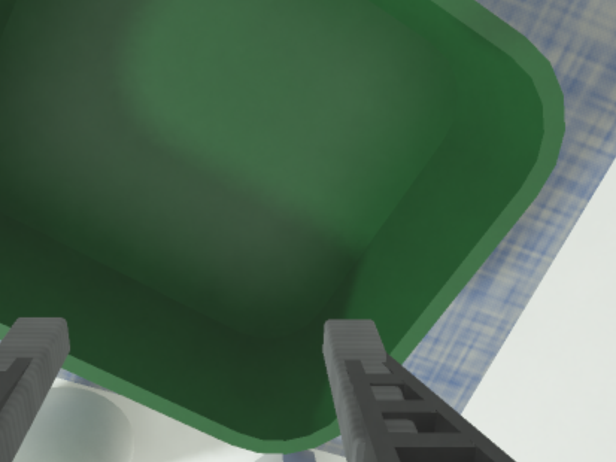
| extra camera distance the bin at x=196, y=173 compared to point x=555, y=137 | 7.5 centimeters |
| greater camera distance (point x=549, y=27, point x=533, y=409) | point x=533, y=409 |
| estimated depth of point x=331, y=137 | 29.4 centimeters |
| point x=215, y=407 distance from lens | 25.3 centimeters |
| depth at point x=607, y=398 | 37.6 centimeters |
